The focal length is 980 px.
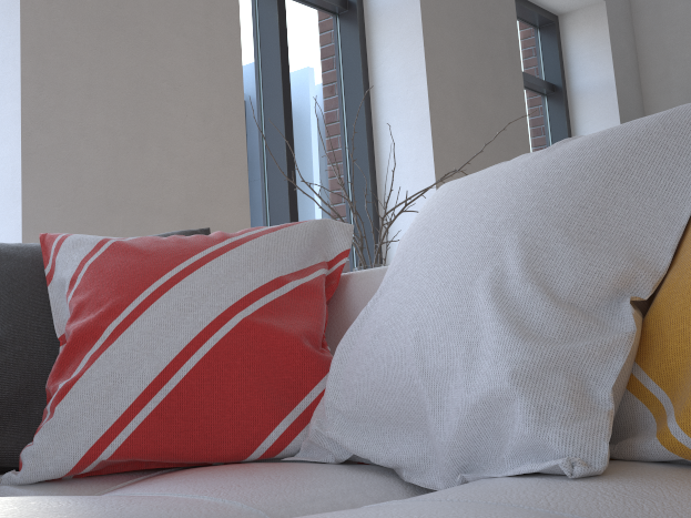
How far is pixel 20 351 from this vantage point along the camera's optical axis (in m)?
1.51

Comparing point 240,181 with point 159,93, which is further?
point 240,181

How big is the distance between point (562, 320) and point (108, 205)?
2.34 meters

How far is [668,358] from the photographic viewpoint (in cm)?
99

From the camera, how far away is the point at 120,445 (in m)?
1.29

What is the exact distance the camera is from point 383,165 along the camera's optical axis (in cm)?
492

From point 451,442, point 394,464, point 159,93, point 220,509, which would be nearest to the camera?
point 220,509

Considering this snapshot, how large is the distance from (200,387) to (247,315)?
0.41 ft

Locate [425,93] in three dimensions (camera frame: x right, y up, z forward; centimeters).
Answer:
(38, 80, 479)

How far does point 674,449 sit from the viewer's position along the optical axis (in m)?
0.95

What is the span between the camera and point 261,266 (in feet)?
4.83

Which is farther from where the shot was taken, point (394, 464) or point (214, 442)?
point (214, 442)

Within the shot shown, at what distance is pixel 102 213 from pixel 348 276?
66.7 inches

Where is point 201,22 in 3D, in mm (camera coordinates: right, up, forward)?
(-534, 878, 3588)

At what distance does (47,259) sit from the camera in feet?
5.23

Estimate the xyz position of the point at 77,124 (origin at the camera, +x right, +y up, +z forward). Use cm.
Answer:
(-86, 43, 307)

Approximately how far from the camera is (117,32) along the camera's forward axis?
3.25 meters

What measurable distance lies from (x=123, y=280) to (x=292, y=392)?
30cm

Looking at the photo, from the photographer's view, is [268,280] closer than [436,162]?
Yes

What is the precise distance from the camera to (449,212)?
1.23 metres

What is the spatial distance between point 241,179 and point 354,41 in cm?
164

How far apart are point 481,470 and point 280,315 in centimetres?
45

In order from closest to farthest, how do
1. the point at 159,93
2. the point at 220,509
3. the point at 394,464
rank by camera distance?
1. the point at 220,509
2. the point at 394,464
3. the point at 159,93
